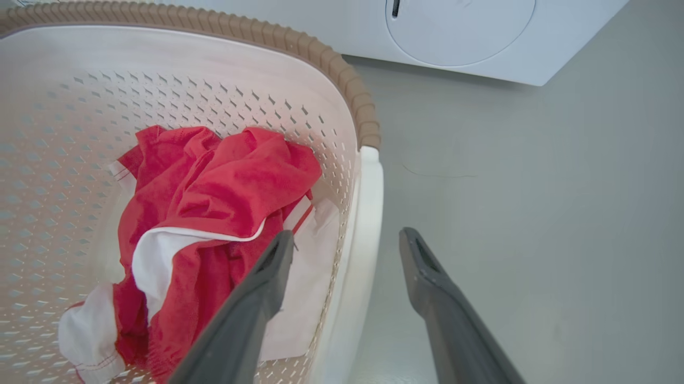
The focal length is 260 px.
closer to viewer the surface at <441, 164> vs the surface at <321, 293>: The surface at <321, 293>.
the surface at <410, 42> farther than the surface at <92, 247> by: 3.6 cm.
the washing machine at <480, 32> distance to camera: 23.6 cm.
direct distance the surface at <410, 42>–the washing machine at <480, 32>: 6.5 cm.
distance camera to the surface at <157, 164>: 22.7 cm.
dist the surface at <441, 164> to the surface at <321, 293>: 18.1 cm.
